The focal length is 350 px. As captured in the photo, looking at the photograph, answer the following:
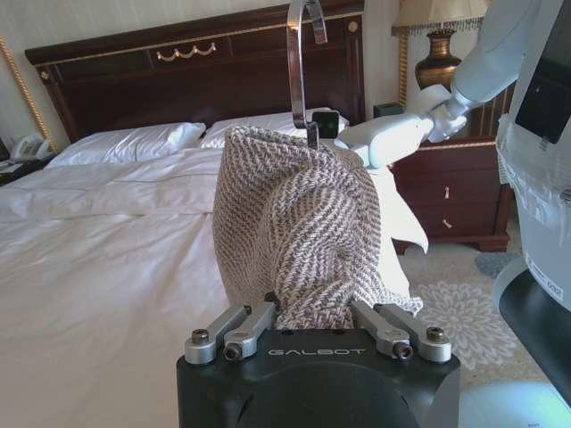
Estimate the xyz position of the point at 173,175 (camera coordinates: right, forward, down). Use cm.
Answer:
(-43.8, 135.6, -16.9)

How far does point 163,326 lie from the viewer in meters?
0.747

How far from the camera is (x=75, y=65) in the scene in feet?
6.791

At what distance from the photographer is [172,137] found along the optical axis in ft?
6.306

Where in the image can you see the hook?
(295, 57)

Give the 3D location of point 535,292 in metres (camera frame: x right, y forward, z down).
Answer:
(0.340, 0.476, 0.100)

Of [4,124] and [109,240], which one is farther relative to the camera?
[4,124]

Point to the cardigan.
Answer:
(293, 242)

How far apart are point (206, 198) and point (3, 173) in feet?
5.352

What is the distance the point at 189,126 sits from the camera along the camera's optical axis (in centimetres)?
209.9

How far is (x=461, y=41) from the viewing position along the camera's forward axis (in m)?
1.683

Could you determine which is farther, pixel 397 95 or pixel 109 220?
pixel 397 95

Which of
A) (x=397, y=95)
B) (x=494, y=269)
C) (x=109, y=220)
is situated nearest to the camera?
(x=109, y=220)

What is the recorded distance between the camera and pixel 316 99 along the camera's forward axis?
1994 mm

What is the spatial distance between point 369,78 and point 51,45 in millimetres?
1845

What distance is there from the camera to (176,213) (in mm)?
1183

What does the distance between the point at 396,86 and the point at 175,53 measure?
49.08 inches

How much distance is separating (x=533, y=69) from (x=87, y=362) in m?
0.839

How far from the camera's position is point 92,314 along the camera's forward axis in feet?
2.658
